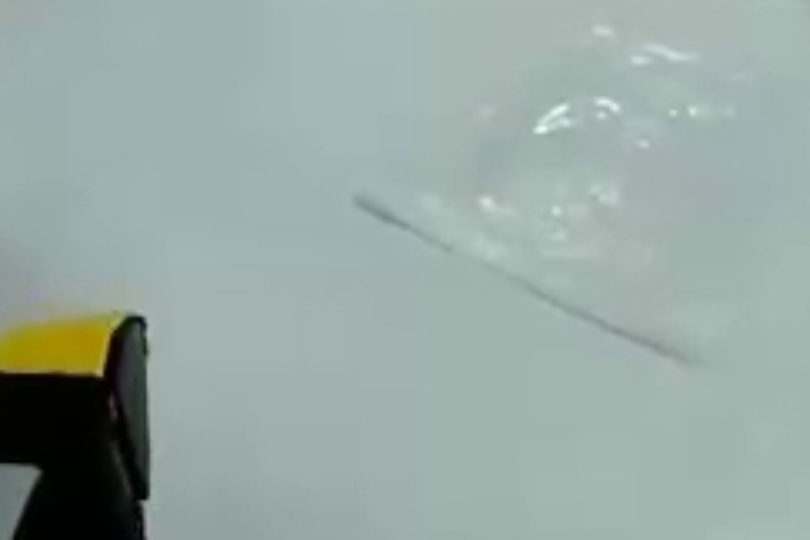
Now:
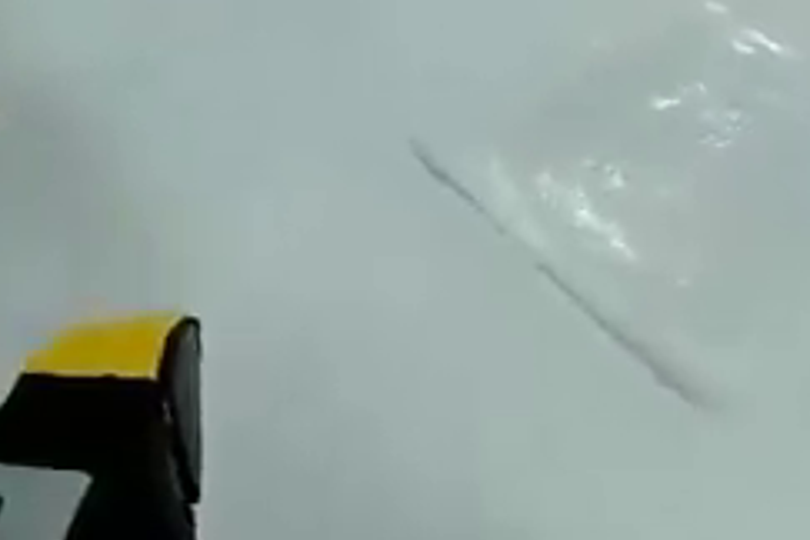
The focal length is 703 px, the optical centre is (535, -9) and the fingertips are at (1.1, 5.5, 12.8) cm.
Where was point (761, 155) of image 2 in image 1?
[682, 148]
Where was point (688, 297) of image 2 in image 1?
[646, 276]
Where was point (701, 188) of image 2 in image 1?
[634, 185]
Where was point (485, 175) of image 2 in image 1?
[423, 209]
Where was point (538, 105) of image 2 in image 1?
[461, 142]
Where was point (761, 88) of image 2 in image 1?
[666, 92]
